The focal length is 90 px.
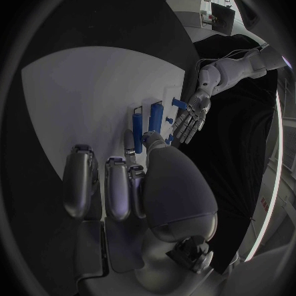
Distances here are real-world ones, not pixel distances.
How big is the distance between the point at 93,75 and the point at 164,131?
0.257 metres

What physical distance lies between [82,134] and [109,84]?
0.060 m

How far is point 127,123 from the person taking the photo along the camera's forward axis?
0.153m

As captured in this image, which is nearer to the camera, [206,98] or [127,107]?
[127,107]

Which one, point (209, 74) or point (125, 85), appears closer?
point (125, 85)

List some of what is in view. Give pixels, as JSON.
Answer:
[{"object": "blue bar", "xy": [138, 131]}]

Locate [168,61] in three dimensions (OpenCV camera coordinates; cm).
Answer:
(4.9, -17.6, 18.5)

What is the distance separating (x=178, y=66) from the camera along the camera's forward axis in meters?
0.243

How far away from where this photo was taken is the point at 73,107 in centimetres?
7.2

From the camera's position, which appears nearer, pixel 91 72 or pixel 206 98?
pixel 91 72

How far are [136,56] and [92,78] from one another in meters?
0.072

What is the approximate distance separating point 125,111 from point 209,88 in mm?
352

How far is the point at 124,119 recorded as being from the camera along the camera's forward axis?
0.471ft

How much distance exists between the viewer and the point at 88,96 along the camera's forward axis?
8.3 cm

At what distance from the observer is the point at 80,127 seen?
89 mm

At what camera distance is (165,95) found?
0.229 meters

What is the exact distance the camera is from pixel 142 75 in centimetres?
13.5

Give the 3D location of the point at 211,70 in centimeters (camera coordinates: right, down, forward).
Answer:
(25.6, -25.8, 26.2)
